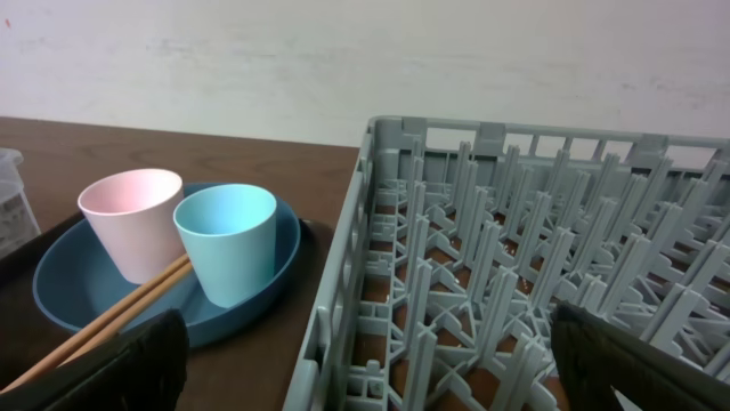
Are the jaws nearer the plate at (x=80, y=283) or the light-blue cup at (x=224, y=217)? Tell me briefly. Pretty sure it's the light-blue cup.
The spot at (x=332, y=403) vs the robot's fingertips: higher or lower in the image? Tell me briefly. In the image, the spot at (x=332, y=403) appears lower than the robot's fingertips.
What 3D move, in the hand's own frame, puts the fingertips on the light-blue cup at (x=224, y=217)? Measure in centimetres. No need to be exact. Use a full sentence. Go 12 centimeters to the left, 7 centimeters down and 21 centimeters forward.
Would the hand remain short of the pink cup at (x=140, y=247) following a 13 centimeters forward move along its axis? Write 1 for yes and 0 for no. 1
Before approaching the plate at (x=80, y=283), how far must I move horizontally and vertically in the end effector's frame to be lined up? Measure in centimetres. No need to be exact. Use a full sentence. It's 23 centimeters to the left and 12 centimeters down in the gripper's frame.
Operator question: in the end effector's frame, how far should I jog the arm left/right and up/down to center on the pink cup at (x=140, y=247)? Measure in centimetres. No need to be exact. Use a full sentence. The gripper should go 18 centimeters to the left and 8 centimeters down.
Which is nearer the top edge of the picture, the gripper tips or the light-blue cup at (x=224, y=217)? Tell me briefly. The light-blue cup at (x=224, y=217) is closer to the top edge than the gripper tips.
